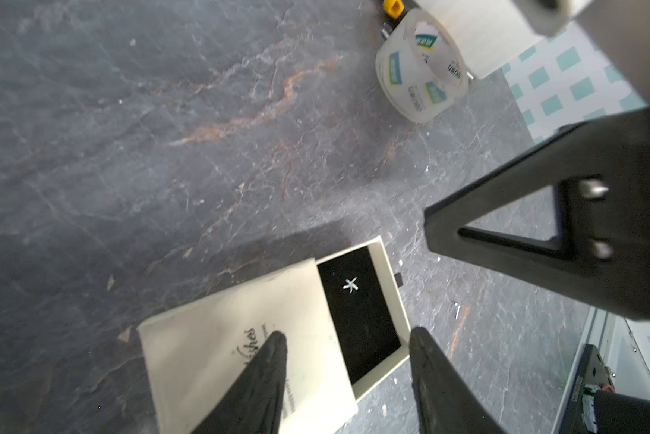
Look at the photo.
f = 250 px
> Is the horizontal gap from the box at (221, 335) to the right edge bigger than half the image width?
yes
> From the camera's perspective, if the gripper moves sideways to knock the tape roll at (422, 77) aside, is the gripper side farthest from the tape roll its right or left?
left
